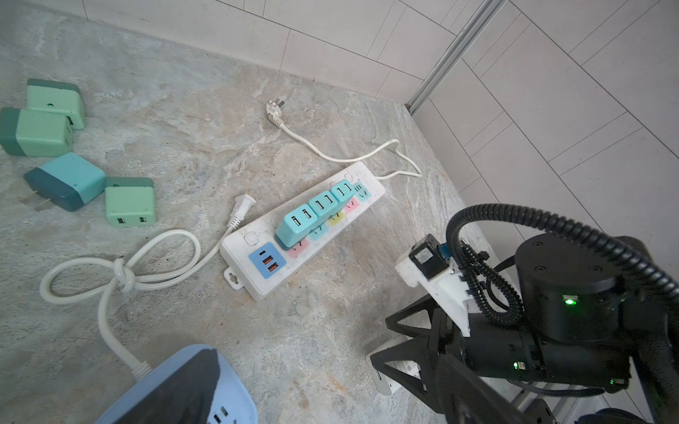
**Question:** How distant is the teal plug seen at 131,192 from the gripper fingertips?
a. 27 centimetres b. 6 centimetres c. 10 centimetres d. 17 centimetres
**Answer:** a.

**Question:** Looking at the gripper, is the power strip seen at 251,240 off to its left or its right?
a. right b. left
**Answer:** b.

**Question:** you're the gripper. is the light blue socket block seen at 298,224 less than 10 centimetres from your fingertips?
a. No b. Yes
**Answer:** a.

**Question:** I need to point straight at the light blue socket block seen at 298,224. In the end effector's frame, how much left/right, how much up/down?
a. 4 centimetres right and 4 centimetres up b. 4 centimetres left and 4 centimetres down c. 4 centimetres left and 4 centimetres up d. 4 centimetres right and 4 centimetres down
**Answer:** b.

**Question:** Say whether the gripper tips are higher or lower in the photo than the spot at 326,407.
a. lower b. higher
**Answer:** b.

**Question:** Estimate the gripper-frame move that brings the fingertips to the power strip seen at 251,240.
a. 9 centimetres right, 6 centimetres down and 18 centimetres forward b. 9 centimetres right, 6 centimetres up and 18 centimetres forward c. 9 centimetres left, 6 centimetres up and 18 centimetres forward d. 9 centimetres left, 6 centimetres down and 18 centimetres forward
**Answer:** d.

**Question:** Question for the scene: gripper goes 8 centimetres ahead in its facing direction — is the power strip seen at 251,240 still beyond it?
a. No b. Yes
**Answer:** b.

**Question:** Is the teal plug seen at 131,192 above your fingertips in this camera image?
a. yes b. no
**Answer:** a.

